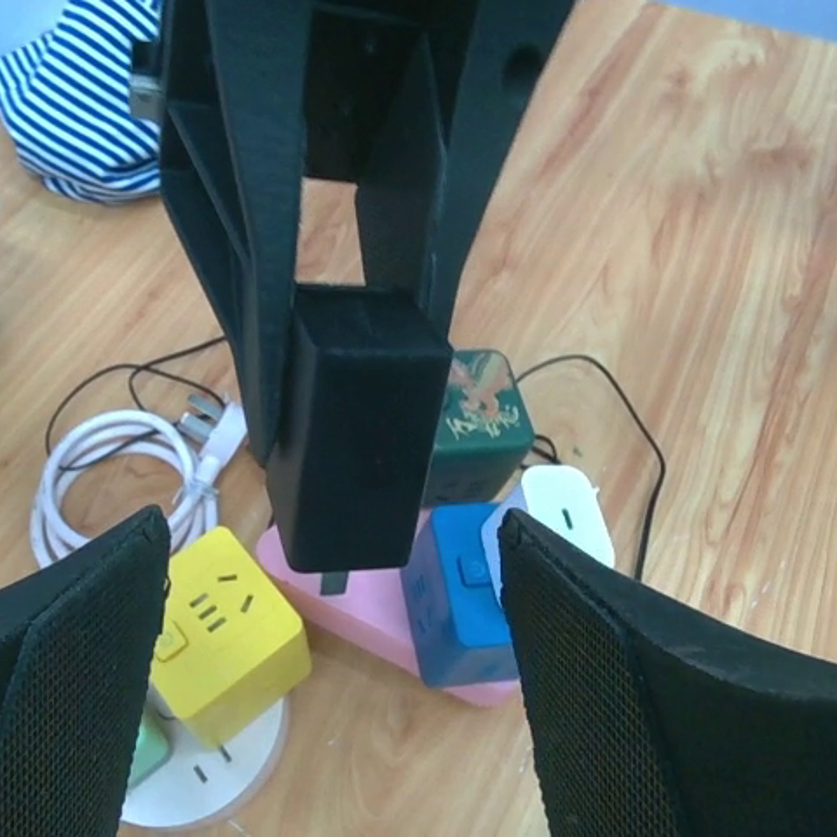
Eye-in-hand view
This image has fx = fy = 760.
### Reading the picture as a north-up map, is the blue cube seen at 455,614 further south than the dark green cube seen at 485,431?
yes

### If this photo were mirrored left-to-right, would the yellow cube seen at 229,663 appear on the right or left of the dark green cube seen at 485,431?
right

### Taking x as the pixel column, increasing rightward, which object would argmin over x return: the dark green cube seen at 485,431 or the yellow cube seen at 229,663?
the yellow cube

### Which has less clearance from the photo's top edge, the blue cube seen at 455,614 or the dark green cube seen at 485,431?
the dark green cube

